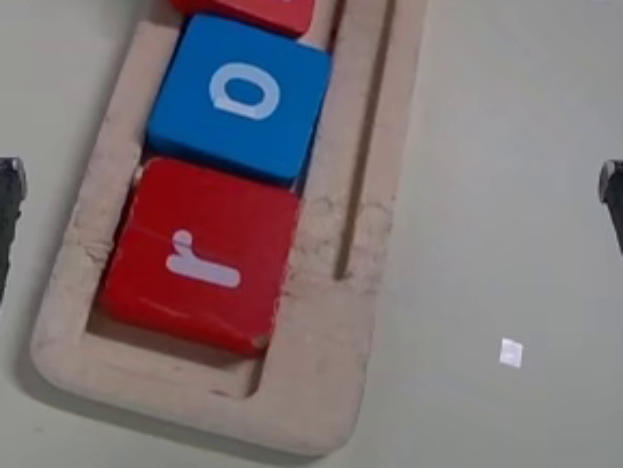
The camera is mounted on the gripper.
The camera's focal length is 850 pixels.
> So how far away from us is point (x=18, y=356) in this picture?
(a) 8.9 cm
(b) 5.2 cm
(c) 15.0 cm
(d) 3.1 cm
c
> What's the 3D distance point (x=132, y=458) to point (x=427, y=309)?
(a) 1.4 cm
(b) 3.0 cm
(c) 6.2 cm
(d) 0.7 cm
c
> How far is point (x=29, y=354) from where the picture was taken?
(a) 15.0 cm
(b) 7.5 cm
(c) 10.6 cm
a
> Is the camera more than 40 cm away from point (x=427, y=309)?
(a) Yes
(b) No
b
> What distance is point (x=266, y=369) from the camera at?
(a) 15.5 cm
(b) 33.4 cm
a
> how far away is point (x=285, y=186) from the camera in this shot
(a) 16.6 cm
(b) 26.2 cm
a
